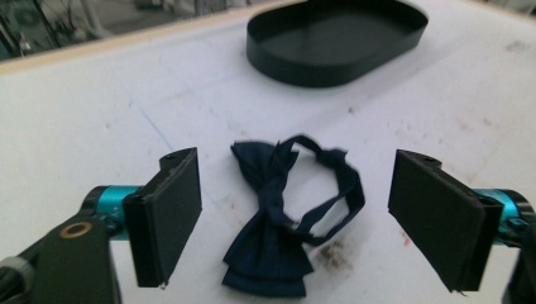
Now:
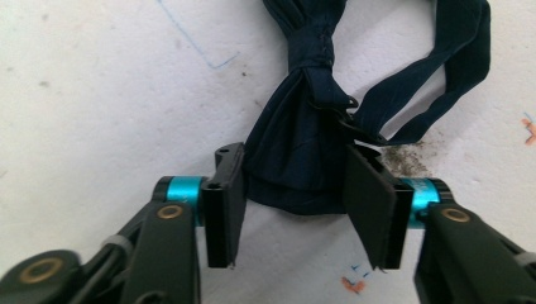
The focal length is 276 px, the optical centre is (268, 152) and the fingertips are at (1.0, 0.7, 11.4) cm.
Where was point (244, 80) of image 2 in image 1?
[233, 210]
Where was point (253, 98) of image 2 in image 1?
[238, 220]
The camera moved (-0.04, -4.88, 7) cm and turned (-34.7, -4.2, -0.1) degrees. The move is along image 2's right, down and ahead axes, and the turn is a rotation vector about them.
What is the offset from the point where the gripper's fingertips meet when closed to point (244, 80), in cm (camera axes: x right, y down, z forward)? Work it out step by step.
Match in image 1: (233, 210)
Lens distortion: small
With the camera's turn undone = (233, 210) rotated by (34.7, 4.2, 0.1) degrees = (253, 36)
Parallax in y = 36 - 80 = -44 px
Pixels from centre = 36 - 152 = -116 px
Depth = (focal length * move down - pixels from centre * move ahead) / parallax = (276 * (-4.88) - (-116) * 7) / (-44) = (-1346.88 - (-812)) / (-44) = -534.88 / (-44) = 12.2 cm
Right of the camera = (x - centre x) * depth / focal length = (244 - 268) * 12.2 / 276 = -1.1 cm
Down from the camera = (y - centre y) * depth / focal length = (80 - 152) * 12.2 / 276 = -3.2 cm
From the fingertips = (right, down, depth) - fingertips = (-1.1, -3.2, 12.2) - (1.0, 0.7, 11.4) = (-2.1, -3.9, 0.8) cm
Between the fingers? no
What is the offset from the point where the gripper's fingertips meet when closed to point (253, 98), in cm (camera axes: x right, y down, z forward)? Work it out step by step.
Match in image 1: (238, 220)
Lens distortion: small
With the camera's turn undone = (238, 220) rotated by (34.7, 4.2, 0.1) degrees = (258, 47)
Parallax in y = 47 - 98 = -51 px
Pixels from centre = 47 - 152 = -105 px
Depth = (focal length * move down - pixels from centre * move ahead) / parallax = (276 * (-4.88) - (-105) * 7) / (-51) = (-1346.88 - (-735)) / (-51) = -611.88 / (-51) = 12.0 cm
Right of the camera = (x - centre x) * depth / focal length = (253 - 268) * 12.0 / 276 = -0.7 cm
Down from the camera = (y - centre y) * depth / focal length = (98 - 152) * 12.0 / 276 = -2.3 cm
From the fingertips = (right, down, depth) - fingertips = (-0.7, -2.3, 12.0) - (1.0, 0.7, 11.4) = (-1.7, -3.0, 0.6) cm
Between the fingers? no
